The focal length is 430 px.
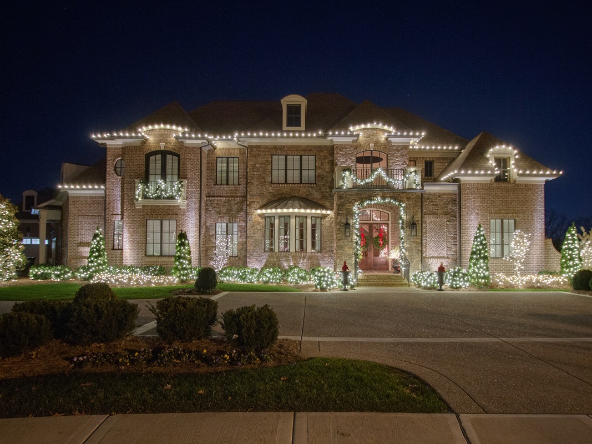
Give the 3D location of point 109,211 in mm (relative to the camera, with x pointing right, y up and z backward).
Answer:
(-9269, 514, -21557)

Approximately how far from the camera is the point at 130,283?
18845 mm

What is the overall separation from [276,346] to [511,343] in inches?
170

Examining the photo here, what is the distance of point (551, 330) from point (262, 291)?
9480mm

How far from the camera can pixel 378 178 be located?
2001 cm

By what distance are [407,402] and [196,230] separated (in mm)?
17458

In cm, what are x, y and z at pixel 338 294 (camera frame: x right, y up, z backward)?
(154, -264, -1577)

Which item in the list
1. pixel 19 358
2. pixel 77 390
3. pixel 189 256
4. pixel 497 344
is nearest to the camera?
pixel 77 390

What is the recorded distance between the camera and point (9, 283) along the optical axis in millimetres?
19087

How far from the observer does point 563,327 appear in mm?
9560

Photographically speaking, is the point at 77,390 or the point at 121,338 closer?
the point at 77,390

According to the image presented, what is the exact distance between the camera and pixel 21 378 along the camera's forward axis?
5.62m

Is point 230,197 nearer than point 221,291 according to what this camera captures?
No

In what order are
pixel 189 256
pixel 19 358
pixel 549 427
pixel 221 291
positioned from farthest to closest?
pixel 189 256 → pixel 221 291 → pixel 19 358 → pixel 549 427

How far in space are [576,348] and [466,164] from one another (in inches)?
559

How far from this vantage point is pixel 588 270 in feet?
55.2

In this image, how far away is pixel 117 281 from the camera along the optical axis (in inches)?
748

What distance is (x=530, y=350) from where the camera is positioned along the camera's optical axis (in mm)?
7373

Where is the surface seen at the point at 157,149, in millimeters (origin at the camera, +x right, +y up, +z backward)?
(-6757, 3530, -21108)

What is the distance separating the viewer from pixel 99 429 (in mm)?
4208

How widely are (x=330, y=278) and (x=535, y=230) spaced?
10602 millimetres

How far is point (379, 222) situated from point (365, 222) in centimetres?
71

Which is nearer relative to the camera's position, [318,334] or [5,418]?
[5,418]
